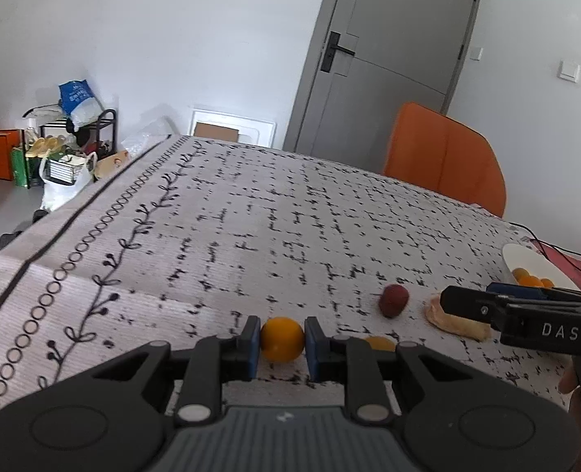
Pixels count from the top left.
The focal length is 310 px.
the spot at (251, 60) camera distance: 1435 mm.
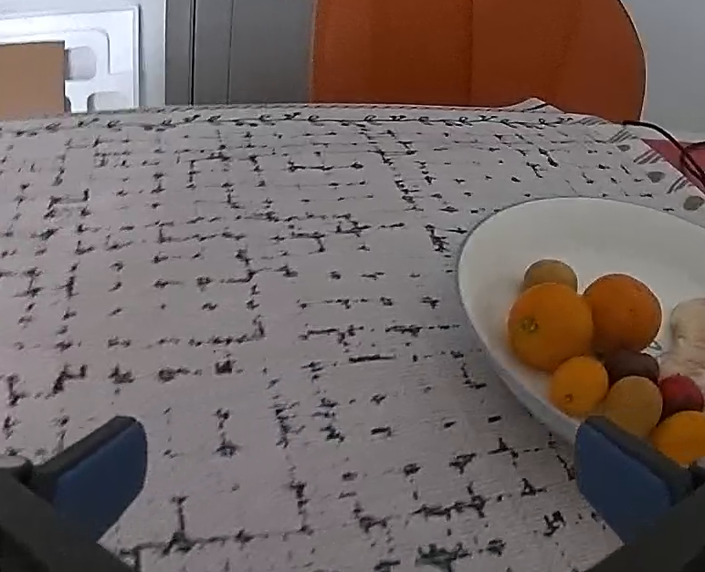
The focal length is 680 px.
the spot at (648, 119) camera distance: 1236 mm.
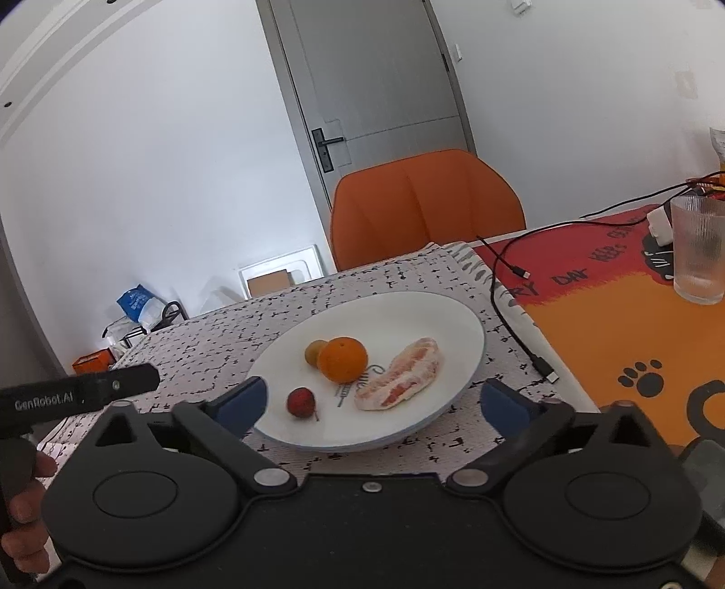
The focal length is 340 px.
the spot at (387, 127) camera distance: 1586 mm.
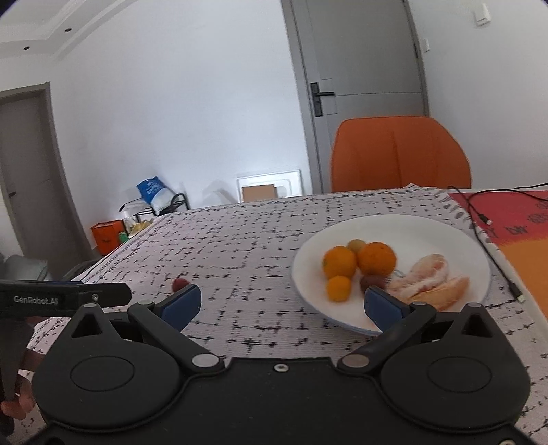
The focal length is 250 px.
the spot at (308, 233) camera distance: 389 mm.
